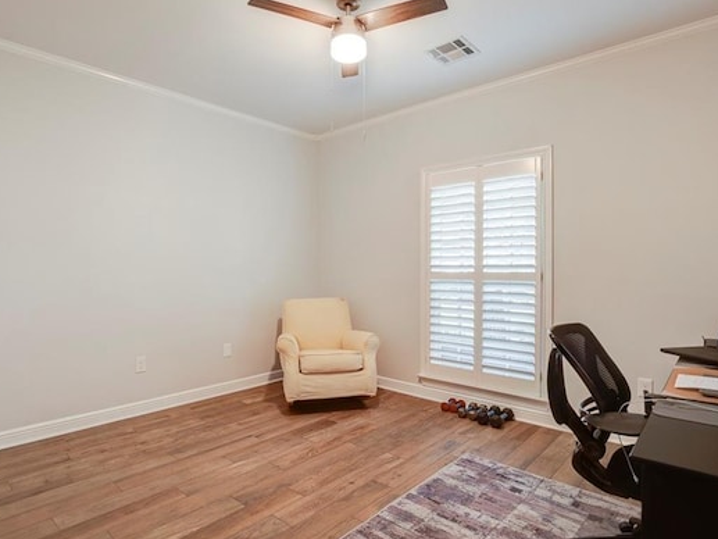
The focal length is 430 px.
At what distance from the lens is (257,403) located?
3901 mm

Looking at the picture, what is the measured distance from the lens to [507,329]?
3.49 metres

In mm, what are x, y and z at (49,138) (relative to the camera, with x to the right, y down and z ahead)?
(-2241, -950, 3095)

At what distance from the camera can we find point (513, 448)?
2.96 metres

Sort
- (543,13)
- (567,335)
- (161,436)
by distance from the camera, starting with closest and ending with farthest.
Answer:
(567,335)
(543,13)
(161,436)

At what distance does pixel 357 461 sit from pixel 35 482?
1.85 m

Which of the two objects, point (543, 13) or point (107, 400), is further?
point (107, 400)

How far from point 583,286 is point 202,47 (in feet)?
10.5

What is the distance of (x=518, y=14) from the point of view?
101 inches

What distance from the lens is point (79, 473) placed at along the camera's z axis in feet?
8.52

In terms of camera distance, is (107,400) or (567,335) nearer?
(567,335)

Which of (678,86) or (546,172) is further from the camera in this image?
(546,172)

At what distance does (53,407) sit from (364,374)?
7.67 feet

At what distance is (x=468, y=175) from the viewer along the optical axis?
3.71m

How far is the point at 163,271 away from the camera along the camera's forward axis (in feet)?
12.3

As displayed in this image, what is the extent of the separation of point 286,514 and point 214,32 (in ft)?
9.38

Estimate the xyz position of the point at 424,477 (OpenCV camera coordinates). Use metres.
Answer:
(0.38, 1.22, 2.56)

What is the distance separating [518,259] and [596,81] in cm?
138

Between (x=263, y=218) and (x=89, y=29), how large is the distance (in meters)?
2.18

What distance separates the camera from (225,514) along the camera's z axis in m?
2.18

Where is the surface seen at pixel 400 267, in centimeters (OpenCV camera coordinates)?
(41, -2, 425)

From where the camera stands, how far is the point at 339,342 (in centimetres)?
422

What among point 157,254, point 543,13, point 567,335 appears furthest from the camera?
point 157,254
